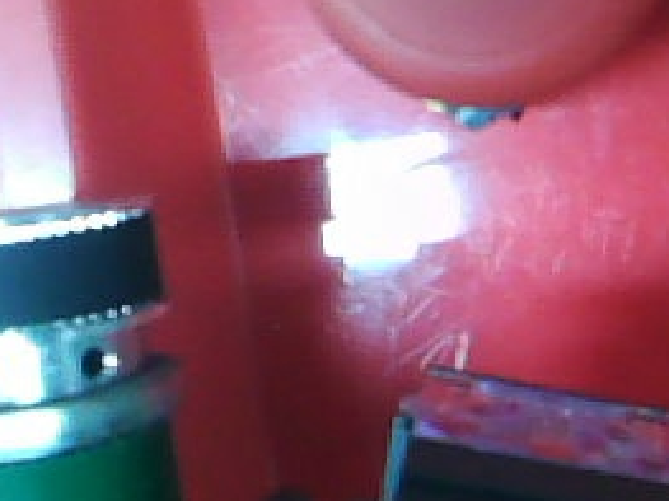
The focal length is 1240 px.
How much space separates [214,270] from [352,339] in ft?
0.081

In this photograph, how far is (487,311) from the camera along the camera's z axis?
0.202 metres

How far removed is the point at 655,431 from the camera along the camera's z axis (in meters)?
0.125

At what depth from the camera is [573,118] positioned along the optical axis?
19.7cm

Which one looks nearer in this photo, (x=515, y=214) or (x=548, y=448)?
(x=548, y=448)

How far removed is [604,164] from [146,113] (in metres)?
0.072

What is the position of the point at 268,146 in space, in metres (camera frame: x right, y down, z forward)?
(-0.011, -0.017, 0.205)

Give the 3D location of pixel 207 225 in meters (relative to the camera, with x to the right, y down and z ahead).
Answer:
(-0.020, -0.004, 0.202)

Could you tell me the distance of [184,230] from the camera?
0.647 feet

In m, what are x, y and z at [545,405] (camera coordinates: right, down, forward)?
(0.022, 0.016, 0.128)

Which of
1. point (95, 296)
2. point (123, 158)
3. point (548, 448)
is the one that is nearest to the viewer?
point (548, 448)

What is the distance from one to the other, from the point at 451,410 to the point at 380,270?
0.080 metres

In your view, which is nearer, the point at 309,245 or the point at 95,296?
the point at 95,296

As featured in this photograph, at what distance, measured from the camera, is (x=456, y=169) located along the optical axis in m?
0.201

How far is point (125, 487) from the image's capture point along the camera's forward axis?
0.149 meters

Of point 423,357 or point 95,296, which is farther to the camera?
point 423,357

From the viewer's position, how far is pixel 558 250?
7.85 inches

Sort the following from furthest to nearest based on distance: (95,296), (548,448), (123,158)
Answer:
(123,158), (95,296), (548,448)

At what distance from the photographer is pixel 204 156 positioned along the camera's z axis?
0.204 m

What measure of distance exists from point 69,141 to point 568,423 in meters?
0.090

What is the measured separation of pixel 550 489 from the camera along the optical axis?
11.2 centimetres
